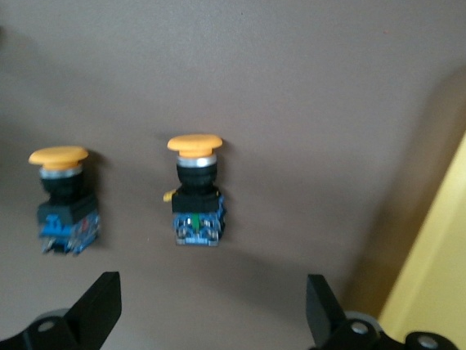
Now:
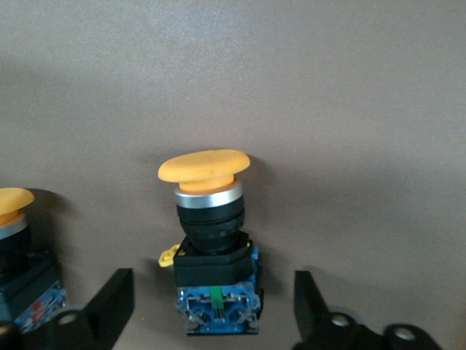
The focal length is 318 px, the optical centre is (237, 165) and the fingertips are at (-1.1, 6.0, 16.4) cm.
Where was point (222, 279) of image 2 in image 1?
[199, 210]
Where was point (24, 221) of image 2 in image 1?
[81, 167]
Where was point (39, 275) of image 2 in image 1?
[87, 203]
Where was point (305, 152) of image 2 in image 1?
[258, 140]
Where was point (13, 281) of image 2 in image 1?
[73, 204]
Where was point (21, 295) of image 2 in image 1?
[78, 212]
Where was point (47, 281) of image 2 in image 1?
[90, 208]
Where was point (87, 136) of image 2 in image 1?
[123, 119]
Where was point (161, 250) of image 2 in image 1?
[165, 191]
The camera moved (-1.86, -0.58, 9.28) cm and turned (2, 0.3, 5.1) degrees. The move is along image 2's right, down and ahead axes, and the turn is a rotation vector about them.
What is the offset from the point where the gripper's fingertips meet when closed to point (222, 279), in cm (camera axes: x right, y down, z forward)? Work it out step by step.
Match in image 1: (199, 210)
Lens distortion: small
Corrected for the turn = (199, 210) rotated by (-2, -0.3, -5.1) degrees = (202, 225)
Shift in y = 225 - 279 = -54 px
Pixels from centre = 225 - 165 = 60 px
Depth = (focal length × move down - pixels from centre × move ahead) / shift = (318 × (-0.58) - 60 × 9.28) / (-54) = (-184.44 - 556.8) / (-54) = -741.24 / (-54) = 13.7 cm
Right of the camera = (x - centre x) × depth / focal length = (222 - 237) × 13.7 / 318 = -0.6 cm
Down from the camera = (y - centre y) × depth / focal length = (279 - 165) × 13.7 / 318 = 4.9 cm
Offset = (right, down, depth) - fingertips = (-0.6, 4.9, 13.7) - (-1.1, 6.0, 16.4) = (0.5, -1.1, -2.7) cm
Between the fingers? maybe
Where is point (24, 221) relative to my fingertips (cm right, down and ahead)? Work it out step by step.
Match in image 1: (81, 167)
Lens distortion: small
Corrected for the turn = (81, 167) rotated by (-2, -0.3, -5.1) degrees = (80, 192)
Shift in x = 80 - 24 = 56 px
Pixels from centre = 80 - 237 = -157 px
Depth = (focal length × move right - pixels from centre × move ahead) / shift = (318 × (-1.86) - (-157) × 9.28) / 56 = (-591.48 - (-1456.96)) / 56 = 865.48 / 56 = 15.5 cm
Right of the camera ≈ -10.6 cm
Down from the camera ≈ 2.7 cm
Offset = (right, down, depth) - fingertips = (-10.6, 2.7, 15.5) - (-1.1, 6.0, 16.4) = (-9.5, -3.3, -0.9) cm
Between the fingers? no
